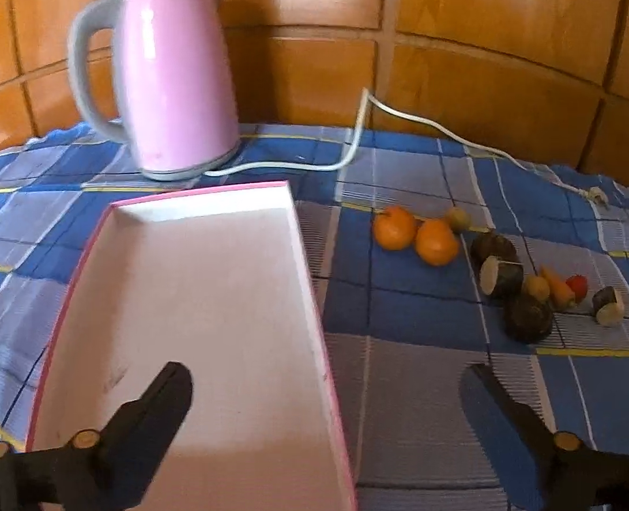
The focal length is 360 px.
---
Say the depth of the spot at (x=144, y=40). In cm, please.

The depth is 29.7 centimeters.

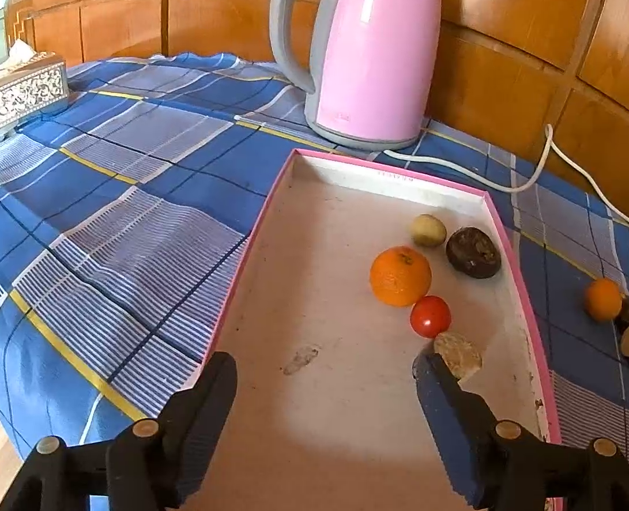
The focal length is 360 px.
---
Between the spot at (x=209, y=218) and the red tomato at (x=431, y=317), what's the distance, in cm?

Close to 18.3 centimeters.

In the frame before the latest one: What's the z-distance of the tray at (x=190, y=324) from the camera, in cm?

It's about 24.6 centimeters away.

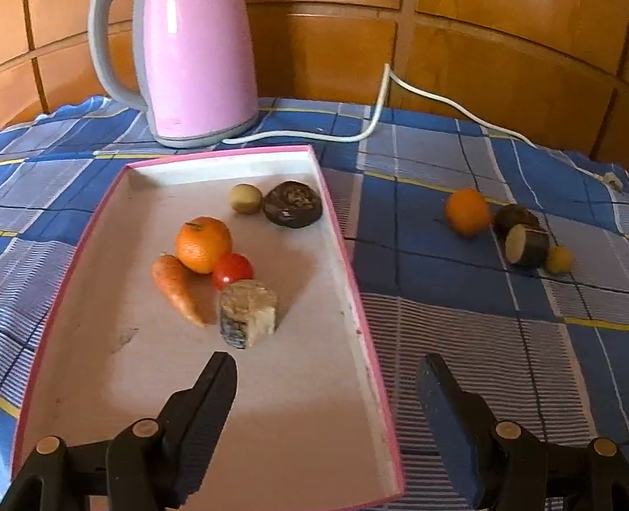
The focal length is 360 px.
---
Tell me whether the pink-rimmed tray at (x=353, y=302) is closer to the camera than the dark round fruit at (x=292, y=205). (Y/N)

Y

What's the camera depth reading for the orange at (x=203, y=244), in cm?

That's 22.1 centimeters.

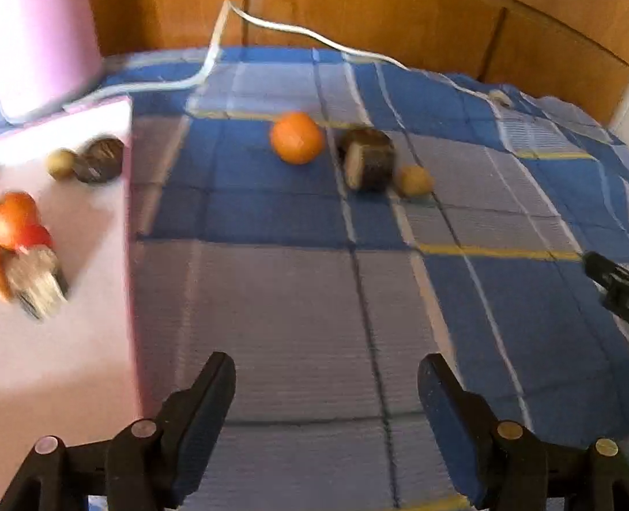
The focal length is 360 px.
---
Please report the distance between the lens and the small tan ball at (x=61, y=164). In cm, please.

Roughly 21.6 centimeters.

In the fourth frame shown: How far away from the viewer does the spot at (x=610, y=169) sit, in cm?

It's about 32.8 centimeters away.

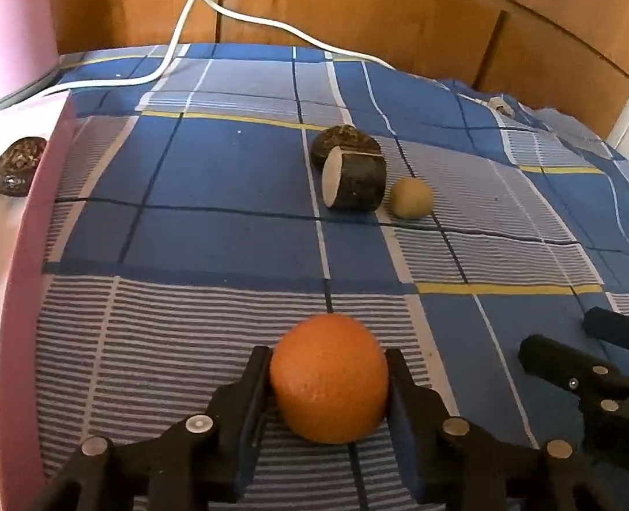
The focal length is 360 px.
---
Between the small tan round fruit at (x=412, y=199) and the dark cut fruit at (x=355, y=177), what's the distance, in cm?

Somewhere around 4.0 centimeters.

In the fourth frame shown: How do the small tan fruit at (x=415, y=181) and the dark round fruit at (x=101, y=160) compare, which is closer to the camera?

The dark round fruit is the nearer one.

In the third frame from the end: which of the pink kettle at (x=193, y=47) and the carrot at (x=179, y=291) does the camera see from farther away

That would be the pink kettle.

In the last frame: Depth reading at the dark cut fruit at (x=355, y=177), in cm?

18.1 centimeters from the camera.

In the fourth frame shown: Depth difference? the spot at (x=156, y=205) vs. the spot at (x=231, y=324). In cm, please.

Approximately 4.7 centimeters.

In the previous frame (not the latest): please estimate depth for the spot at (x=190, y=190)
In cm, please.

I'd estimate 23.5 centimeters.

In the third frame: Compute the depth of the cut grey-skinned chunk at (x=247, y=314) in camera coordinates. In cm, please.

Somewhere near 18.8 centimeters.

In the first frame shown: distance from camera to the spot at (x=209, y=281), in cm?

The camera is 27.9 centimeters from the spot at (x=209, y=281).

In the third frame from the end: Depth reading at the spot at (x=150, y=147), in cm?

Close to 40.7 centimeters.

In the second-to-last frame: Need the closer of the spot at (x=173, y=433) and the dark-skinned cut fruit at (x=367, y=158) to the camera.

The closer one is the spot at (x=173, y=433).

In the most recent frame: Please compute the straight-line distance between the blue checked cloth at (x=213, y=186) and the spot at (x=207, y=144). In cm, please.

4.7 centimeters or so.

